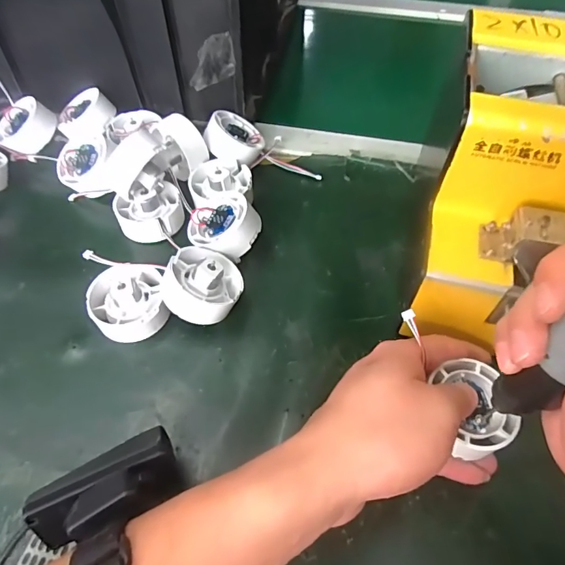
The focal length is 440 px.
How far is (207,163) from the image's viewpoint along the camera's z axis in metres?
0.394

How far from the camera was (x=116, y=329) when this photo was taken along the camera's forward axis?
12.15 inches

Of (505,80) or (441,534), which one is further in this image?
(505,80)

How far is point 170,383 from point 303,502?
0.470ft

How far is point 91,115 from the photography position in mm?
416

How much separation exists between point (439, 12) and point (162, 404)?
649 millimetres

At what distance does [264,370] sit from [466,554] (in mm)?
155

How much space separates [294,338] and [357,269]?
81mm

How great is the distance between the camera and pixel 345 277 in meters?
0.343

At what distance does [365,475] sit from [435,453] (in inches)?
1.27

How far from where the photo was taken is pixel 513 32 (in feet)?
0.906

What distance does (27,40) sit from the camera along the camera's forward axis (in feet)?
1.348

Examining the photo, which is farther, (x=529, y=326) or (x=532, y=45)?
(x=532, y=45)

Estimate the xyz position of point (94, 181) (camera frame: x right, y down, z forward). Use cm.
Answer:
(-16.2, -8.7, 37.8)

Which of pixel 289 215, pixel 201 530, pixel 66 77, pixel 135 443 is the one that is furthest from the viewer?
pixel 66 77

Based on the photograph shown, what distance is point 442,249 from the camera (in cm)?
26.3

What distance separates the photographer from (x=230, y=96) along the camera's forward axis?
1.385 feet

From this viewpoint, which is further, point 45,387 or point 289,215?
point 289,215

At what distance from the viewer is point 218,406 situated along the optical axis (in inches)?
11.21

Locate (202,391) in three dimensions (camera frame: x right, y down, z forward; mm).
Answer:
(-53, 72, 292)

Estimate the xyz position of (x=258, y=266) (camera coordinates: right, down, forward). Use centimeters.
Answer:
(-2.0, -1.3, 35.9)

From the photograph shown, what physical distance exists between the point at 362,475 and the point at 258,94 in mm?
418

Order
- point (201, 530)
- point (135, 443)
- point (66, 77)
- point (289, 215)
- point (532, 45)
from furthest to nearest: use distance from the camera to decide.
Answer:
point (66, 77) > point (289, 215) > point (532, 45) > point (135, 443) > point (201, 530)
